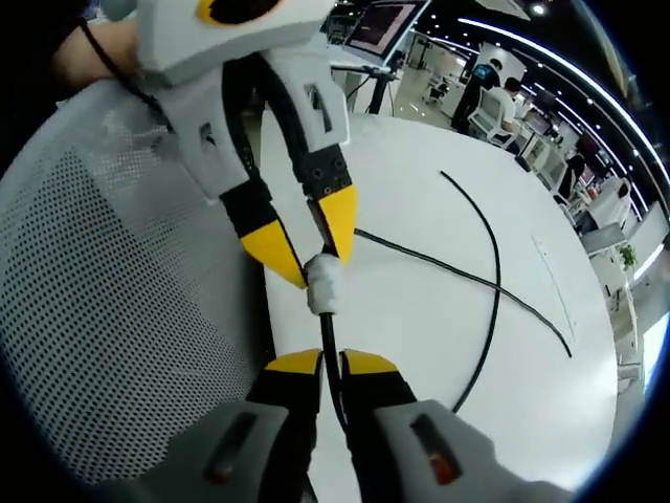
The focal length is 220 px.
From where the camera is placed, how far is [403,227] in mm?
307

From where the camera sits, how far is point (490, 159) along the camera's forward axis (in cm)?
58.1

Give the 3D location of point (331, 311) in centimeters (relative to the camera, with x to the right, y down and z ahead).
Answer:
(-0.3, 3.0, 11.3)

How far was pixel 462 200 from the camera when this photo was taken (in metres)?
0.382

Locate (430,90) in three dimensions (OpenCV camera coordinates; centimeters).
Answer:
(212.0, -367.2, 361.0)

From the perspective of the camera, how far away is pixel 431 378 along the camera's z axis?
0.196 metres

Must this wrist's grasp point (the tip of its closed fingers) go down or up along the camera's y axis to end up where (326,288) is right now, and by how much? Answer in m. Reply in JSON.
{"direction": "up", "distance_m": 0.044}

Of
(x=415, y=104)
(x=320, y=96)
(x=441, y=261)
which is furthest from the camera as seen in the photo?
(x=415, y=104)

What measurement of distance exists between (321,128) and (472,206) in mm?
406

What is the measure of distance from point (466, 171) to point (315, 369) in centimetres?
57.1

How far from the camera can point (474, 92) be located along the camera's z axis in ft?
7.356

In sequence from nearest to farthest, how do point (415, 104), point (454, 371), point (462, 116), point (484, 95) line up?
point (454, 371), point (484, 95), point (462, 116), point (415, 104)

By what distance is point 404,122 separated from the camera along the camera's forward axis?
21.74 inches

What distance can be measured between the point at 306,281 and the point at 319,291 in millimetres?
14

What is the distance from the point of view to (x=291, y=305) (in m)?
0.220

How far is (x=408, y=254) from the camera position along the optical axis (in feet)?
0.923

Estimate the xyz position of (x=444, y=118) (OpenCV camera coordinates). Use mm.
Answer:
(2059, -2580, 3263)

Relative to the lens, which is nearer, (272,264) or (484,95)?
(272,264)

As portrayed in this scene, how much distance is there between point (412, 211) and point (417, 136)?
319 millimetres

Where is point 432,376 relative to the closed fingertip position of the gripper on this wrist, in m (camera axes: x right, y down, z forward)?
(0.101, 0.071, 0.072)

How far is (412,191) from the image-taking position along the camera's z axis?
360mm

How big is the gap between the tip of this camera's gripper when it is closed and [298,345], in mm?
88

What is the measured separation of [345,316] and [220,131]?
0.653 ft

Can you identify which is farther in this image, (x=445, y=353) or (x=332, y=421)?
(x=445, y=353)

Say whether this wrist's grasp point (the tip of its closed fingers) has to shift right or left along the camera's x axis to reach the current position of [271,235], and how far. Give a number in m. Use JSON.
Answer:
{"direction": "left", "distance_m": 0.037}

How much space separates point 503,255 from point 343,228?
36.6 centimetres

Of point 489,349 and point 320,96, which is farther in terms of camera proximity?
point 489,349
